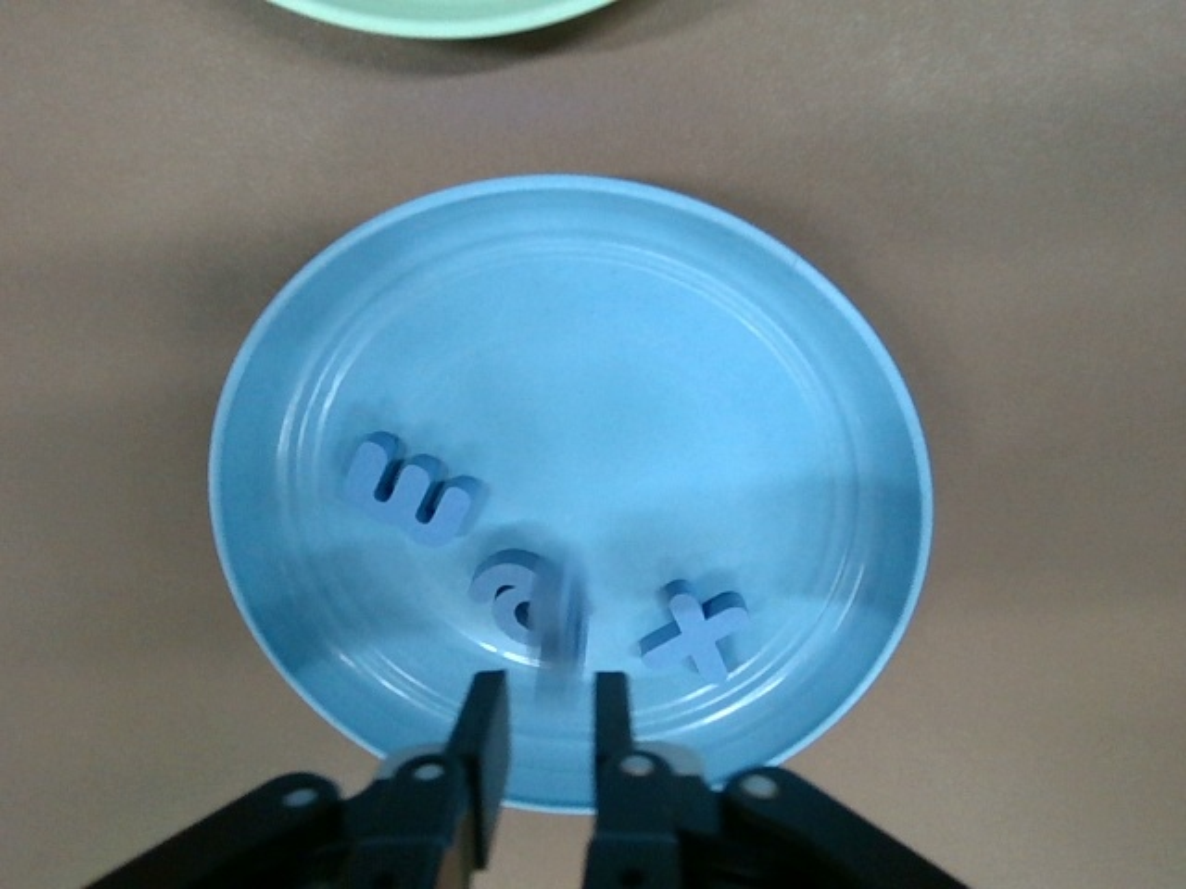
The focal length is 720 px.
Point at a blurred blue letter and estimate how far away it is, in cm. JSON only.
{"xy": [562, 630], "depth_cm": 22.8}
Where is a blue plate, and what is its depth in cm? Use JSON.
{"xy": [556, 315], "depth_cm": 19.2}
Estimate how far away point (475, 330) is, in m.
0.195
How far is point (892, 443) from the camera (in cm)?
18.7
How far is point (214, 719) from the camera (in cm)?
26.3
